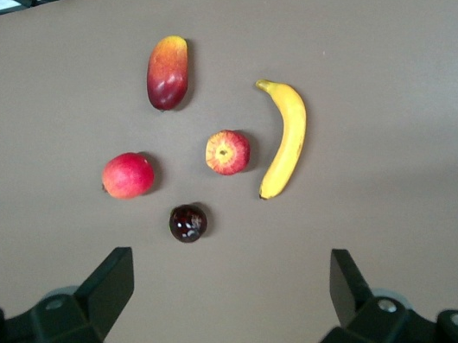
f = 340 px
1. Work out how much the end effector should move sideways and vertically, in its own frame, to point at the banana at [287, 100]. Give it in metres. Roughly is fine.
0.06 m to the right; 0.09 m up
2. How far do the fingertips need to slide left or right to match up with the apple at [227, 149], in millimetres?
27 mm to the left
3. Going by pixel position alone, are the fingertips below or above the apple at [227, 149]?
below
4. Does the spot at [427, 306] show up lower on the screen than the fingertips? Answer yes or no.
yes
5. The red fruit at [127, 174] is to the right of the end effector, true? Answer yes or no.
no
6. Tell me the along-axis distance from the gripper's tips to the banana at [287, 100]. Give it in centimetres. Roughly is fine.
about 36 cm
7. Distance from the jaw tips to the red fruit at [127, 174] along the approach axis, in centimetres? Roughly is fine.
about 36 cm
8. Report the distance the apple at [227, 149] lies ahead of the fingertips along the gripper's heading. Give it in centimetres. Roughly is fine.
about 34 cm
